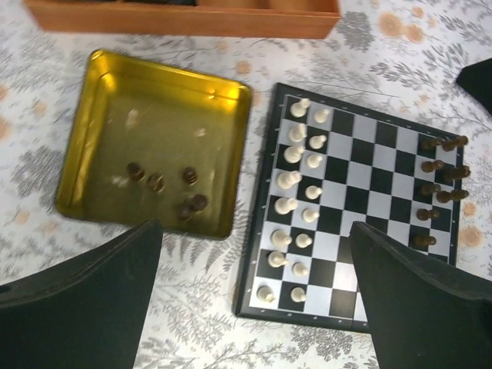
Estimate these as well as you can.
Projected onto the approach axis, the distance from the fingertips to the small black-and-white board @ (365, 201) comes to 17.2 centimetres.
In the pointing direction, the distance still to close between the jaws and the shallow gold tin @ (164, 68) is 23.8 centimetres.
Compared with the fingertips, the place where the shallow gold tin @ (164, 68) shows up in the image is higher.
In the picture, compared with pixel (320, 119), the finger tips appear lower.
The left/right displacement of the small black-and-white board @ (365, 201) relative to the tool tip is 13.2 centimetres right.
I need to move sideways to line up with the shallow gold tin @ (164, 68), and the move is 10.1 centimetres left.
